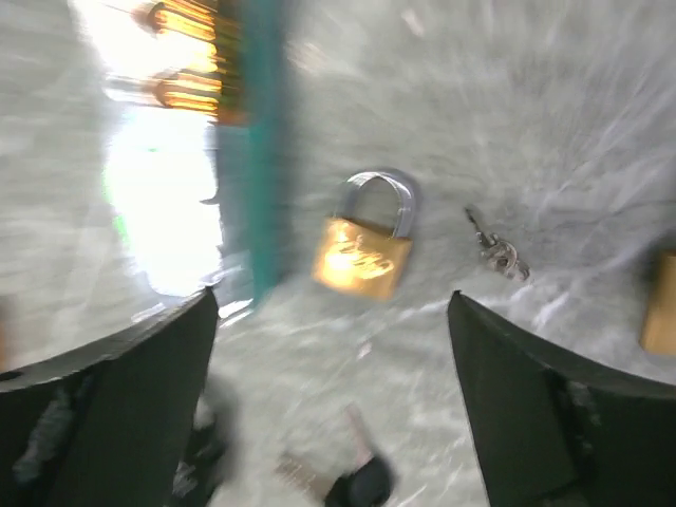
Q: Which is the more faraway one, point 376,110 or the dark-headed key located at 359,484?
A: dark-headed key located at 359,484
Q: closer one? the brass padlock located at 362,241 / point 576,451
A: point 576,451
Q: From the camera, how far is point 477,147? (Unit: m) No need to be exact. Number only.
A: 0.17
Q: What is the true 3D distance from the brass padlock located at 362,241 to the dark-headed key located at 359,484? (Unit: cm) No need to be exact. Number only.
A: 15
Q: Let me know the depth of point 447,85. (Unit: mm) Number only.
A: 165
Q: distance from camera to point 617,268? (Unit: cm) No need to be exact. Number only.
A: 18
